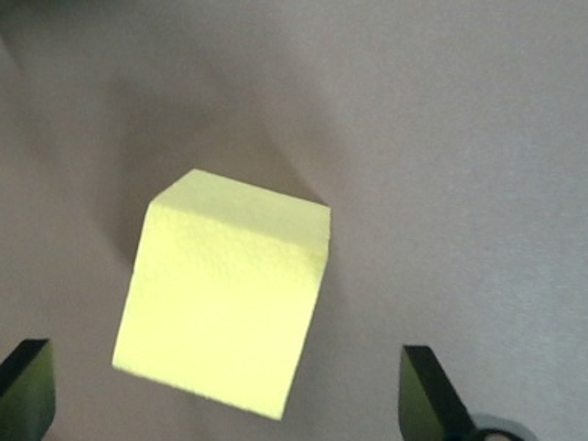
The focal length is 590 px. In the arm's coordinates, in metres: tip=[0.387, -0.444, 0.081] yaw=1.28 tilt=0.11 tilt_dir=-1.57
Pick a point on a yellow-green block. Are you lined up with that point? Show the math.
Yellow-green block: at (231, 260)
Going straight down, the gripper lands at: (240, 339)
Gap right in the image ~ -0.002 m
Gap up in the image ~ 0.027 m
Image right, in the arm's axes = (cos(yaw), sin(yaw)) = (cos(1.28), sin(1.28)) = (0.287, 0.958)
Image up, in the arm's axes = (-sin(yaw), cos(yaw)) = (-0.958, 0.287)
Move = gap right * image right + gap up * image up = -0.002 * (0.287, 0.958) + 0.027 * (-0.958, 0.287) = (-0.026, 0.006) m
Goal = tip + move = (0.387, -0.444) + (-0.026, 0.006) = (0.361, -0.438) m
Length of the move = sqrt((-0.026)**2 + 0.006**2) = 0.027 m
Lined up (within 0.02 m)? 0.027 >= 0.02, so no
